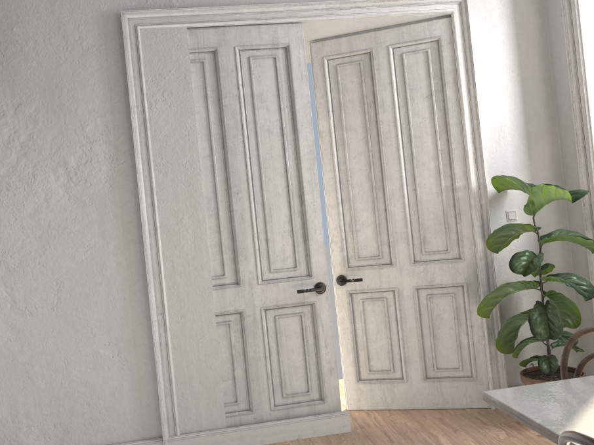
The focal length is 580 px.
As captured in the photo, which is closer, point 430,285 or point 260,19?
point 260,19

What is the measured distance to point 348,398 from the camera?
14.4ft

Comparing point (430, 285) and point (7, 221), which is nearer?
point (7, 221)

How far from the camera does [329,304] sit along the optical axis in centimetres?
399

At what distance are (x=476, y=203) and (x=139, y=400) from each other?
2.66m

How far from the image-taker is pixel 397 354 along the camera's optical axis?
14.1ft

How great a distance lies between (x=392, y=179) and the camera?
4280 mm

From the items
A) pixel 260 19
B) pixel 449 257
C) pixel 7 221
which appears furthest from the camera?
pixel 449 257

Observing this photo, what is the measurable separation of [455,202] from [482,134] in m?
0.52

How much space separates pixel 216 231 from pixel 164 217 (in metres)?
0.35

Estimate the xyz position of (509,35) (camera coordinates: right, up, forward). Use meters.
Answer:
(1.52, 1.35, 4.21)

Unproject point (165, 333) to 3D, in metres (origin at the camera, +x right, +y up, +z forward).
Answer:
(-0.86, -0.73, 3.80)

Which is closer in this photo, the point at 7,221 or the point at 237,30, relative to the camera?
the point at 7,221

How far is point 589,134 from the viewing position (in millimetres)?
3891

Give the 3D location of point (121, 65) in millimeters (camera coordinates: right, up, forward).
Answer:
(-1148, 1032, 3812)

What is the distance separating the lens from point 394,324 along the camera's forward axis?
431 cm

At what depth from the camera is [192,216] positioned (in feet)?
12.6

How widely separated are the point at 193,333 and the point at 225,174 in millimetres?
1082

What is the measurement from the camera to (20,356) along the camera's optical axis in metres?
3.67

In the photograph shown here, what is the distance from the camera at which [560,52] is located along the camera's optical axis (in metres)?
4.12

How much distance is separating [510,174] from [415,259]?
2.97 ft

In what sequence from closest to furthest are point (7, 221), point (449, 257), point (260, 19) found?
point (7, 221) < point (260, 19) < point (449, 257)

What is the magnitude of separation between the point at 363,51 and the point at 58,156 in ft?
7.46
